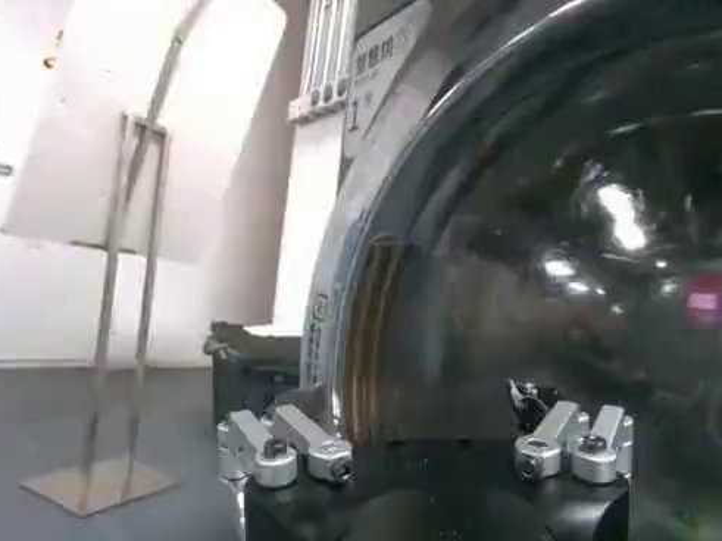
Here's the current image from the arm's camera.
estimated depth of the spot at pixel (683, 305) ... 21.7 cm.
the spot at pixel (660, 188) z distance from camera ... 22.3 cm.
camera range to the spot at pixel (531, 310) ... 24.9 cm.
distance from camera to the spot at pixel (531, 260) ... 25.0 cm.
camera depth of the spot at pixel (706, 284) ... 21.3 cm.
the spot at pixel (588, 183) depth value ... 23.6 cm.
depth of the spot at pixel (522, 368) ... 24.9 cm.
